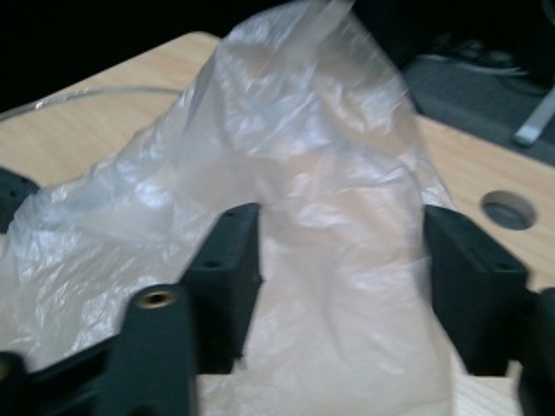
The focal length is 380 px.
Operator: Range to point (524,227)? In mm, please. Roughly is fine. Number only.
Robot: 319
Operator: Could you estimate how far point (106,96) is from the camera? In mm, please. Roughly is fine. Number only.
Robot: 520
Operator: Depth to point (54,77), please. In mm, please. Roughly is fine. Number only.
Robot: 930
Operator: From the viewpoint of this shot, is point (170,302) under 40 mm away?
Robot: no
